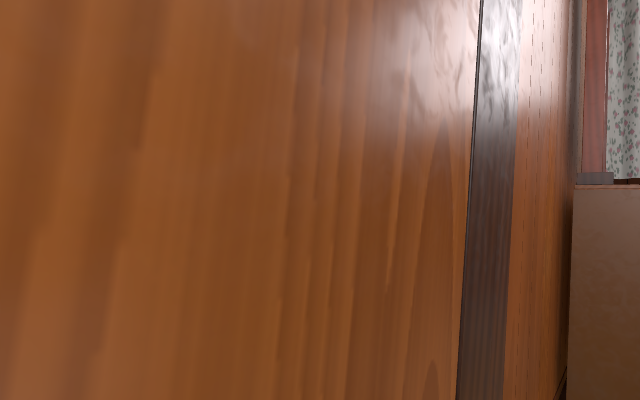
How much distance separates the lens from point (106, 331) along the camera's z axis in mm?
77

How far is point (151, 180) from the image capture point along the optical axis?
8.4cm

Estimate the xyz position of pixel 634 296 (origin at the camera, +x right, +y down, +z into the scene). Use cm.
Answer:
(85.5, 26.2, 87.7)

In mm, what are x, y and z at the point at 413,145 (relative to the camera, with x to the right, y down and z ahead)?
(56, -32, 192)

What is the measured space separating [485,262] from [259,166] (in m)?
0.267

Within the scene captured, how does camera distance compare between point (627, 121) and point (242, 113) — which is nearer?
point (242, 113)

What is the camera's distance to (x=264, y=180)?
0.111 metres

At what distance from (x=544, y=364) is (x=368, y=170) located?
95.8 centimetres

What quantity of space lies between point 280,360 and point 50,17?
117 mm

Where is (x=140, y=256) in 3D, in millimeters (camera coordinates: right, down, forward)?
(-46, 14, 82)

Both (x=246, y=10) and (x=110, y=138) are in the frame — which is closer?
(x=110, y=138)

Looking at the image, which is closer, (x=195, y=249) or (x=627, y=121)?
(x=195, y=249)

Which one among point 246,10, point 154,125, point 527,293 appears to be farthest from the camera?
point 527,293

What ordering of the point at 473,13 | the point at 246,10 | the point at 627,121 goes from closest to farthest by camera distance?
the point at 246,10
the point at 473,13
the point at 627,121

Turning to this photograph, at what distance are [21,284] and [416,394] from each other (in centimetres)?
21.0

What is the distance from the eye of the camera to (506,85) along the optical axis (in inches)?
14.15

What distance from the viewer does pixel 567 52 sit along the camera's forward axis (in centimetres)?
105.8

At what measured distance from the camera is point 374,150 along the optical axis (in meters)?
0.161

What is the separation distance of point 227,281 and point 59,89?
6.4cm

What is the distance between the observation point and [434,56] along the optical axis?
21.1 cm

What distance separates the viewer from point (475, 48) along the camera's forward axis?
10.72 inches

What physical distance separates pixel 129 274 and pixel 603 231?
1221mm

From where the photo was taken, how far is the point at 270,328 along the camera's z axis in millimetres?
114
